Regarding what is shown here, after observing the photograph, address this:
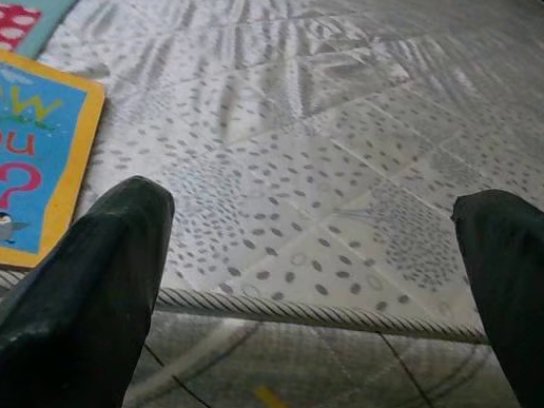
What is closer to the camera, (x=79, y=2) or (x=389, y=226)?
(x=389, y=226)

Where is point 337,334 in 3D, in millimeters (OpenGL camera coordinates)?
(36, -71, -238)

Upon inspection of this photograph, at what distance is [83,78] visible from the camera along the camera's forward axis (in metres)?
0.336

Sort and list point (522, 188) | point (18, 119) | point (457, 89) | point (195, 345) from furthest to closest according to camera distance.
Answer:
point (457, 89), point (522, 188), point (18, 119), point (195, 345)

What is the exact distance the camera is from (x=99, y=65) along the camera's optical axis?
37.2 centimetres

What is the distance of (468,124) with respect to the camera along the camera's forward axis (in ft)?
1.574

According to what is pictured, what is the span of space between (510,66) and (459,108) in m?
0.304

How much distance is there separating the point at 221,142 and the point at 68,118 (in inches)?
4.31

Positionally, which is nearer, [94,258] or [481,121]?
[94,258]

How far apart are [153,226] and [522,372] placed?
73 millimetres

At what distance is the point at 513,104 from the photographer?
0.576m

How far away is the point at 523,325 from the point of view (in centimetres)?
7.6

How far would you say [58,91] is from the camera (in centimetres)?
31.5

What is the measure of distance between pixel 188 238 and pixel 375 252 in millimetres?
122

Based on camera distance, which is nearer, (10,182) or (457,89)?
(10,182)

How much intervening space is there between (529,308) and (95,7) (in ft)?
1.637

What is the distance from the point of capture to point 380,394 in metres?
0.249

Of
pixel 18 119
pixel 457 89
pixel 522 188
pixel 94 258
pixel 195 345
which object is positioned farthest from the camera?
pixel 457 89

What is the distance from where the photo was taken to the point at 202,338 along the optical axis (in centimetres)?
22.3

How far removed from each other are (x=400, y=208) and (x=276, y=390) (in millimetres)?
163

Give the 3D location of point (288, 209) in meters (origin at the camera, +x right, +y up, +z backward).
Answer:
(0.011, -0.003, -0.296)

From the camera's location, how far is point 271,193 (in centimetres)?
30.4

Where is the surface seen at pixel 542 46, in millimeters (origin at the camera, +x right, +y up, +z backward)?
(597, 347, -921)
